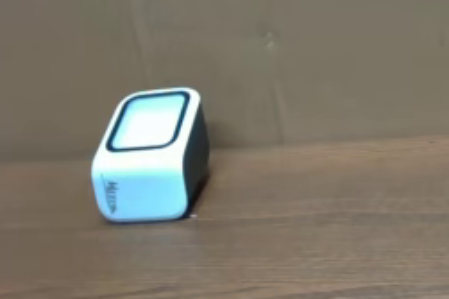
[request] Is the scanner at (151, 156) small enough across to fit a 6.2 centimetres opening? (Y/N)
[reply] N
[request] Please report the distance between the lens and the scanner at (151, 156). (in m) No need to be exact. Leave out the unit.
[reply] 0.52
